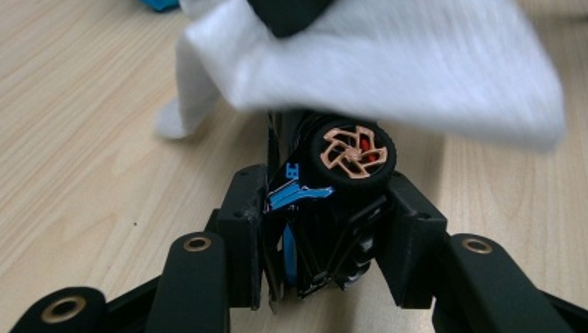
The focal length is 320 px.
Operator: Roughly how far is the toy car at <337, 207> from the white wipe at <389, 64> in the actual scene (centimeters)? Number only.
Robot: 4.6
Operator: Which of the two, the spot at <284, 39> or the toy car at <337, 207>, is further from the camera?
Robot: spot at <284, 39>
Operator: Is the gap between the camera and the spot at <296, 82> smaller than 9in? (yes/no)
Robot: Yes
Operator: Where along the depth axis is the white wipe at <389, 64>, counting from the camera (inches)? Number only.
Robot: 3.7
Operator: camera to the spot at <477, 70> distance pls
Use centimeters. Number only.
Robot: 8.9
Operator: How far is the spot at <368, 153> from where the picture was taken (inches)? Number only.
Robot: 3.0
